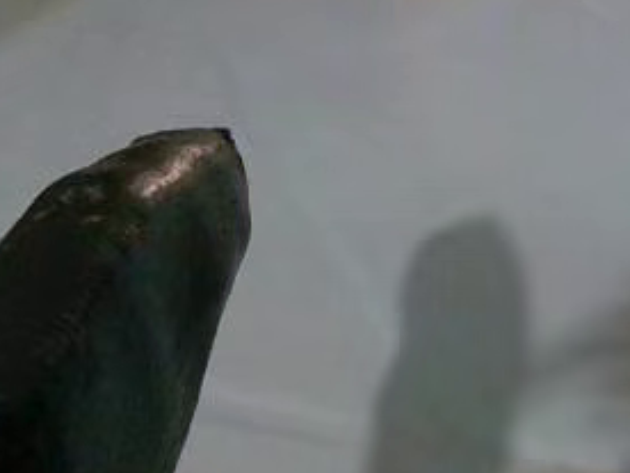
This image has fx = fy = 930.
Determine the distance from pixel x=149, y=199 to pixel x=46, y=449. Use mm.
24 mm
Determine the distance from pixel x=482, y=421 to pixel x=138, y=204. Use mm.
87 mm
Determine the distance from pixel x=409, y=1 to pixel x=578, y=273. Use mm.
139 mm
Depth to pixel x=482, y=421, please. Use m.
0.152 m
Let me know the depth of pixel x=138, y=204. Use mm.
82 mm
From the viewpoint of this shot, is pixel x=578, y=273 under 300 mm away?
Yes
